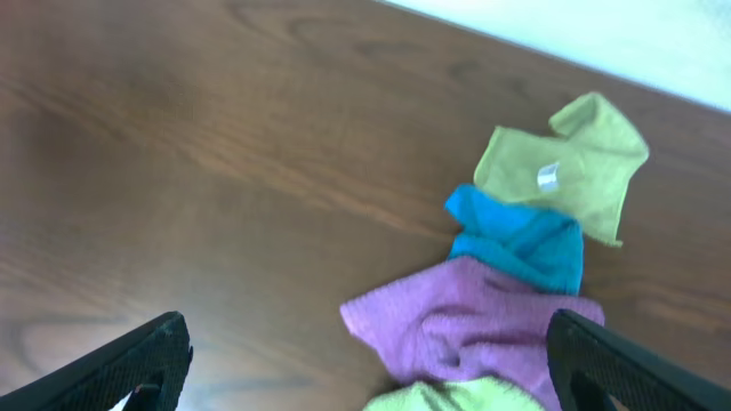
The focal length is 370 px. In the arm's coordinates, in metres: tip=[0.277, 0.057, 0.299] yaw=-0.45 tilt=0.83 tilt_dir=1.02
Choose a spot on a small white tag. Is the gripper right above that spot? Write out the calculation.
Small white tag: at (546, 172)
Going straight down, the gripper lands at: (331, 355)
Gap right in the picture ≈ 0.244 m
Gap up in the picture ≈ 0.199 m
Picture right, in the arm's axes = (cos(yaw), sin(yaw)) = (cos(-0.45), sin(-0.45)) = (0.900, -0.435)
Picture up, in the arm's axes = (-sin(yaw), cos(yaw)) = (0.435, 0.900)
Move = gap right * picture right + gap up * picture up = 0.244 * (0.900, -0.435) + 0.199 * (0.435, 0.900) = (0.306, 0.073) m
Target = tip + move = (0.277, 0.057) + (0.306, 0.073) = (0.583, 0.130) m
Distance to move = sqrt(0.306^2 + 0.073^2) = 0.315 m
Lined up (within 0.02 m)? 0.315 >= 0.02, so no
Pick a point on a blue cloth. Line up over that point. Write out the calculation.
Blue cloth: at (523, 239)
Going straight down, the gripper lands at: (331, 355)
Gap right in the picture ≈ 0.214 m
Gap up in the picture ≈ 0.123 m
Picture right, in the arm's axes = (cos(yaw), sin(yaw)) = (cos(-0.45), sin(-0.45)) = (0.900, -0.435)
Picture up, in the arm's axes = (-sin(yaw), cos(yaw)) = (0.435, 0.900)
Move = gap right * picture right + gap up * picture up = 0.214 * (0.900, -0.435) + 0.123 * (0.435, 0.900) = (0.246, 0.018) m
Target = tip + move = (0.277, 0.057) + (0.246, 0.018) = (0.523, 0.075) m
Distance to move = sqrt(0.246^2 + 0.018^2) = 0.247 m
Lined up before the move (within 0.02 m)? 0.247 >= 0.02, so no
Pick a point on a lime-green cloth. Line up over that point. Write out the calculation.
Lime-green cloth: at (486, 394)
Going straight down, the gripper lands at: (331, 355)
Gap right in the picture ≈ 0.137 m
Gap up in the picture ≈ -0.033 m
Picture right, in the arm's axes = (cos(yaw), sin(yaw)) = (cos(-0.45), sin(-0.45)) = (0.900, -0.435)
Picture up, in the arm's axes = (-sin(yaw), cos(yaw)) = (0.435, 0.900)
Move = gap right * picture right + gap up * picture up = 0.137 * (0.900, -0.435) + (-0.033) * (0.435, 0.900) = (0.109, -0.089) m
Target = tip + move = (0.277, 0.057) + (0.109, -0.089) = (0.386, -0.032) m
Distance to move = sqrt(0.109^2 + (-0.089)^2) = 0.141 m
Lined up before the move (within 0.02 m)? 0.141 >= 0.02, so no
